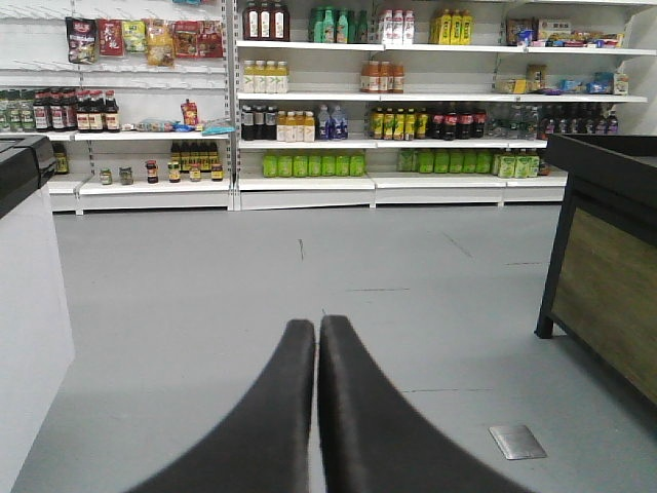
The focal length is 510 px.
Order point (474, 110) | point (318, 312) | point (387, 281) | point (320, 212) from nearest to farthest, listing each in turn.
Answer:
point (318, 312), point (387, 281), point (320, 212), point (474, 110)

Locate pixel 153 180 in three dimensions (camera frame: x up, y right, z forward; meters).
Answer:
(0.271, -1.009, 3.121)

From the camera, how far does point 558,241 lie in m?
1.78

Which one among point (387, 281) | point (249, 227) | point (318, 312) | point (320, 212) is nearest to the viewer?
point (318, 312)

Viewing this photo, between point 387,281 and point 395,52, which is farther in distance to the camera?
point 395,52

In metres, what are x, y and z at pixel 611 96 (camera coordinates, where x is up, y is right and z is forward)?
(0.839, 1.911, 3.351)

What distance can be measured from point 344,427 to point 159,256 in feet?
8.22

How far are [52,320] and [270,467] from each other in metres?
1.07

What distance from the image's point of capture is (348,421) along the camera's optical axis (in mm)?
85

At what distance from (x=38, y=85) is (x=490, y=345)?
295.9cm

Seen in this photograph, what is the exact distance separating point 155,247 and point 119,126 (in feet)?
2.98

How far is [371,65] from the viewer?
321.8cm

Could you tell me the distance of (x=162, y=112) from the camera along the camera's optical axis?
10.853ft

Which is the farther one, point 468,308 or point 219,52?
point 219,52

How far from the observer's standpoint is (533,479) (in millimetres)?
1265

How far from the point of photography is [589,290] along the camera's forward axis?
5.330ft

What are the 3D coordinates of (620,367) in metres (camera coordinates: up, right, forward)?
(-0.415, 0.878, 1.492)

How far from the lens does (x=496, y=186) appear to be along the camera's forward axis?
3.34m

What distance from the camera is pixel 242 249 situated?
8.480 ft

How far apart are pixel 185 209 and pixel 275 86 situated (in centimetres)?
93.2

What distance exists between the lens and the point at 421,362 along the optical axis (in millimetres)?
1709

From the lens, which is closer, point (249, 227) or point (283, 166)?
point (249, 227)

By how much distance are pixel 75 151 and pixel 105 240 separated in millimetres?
946
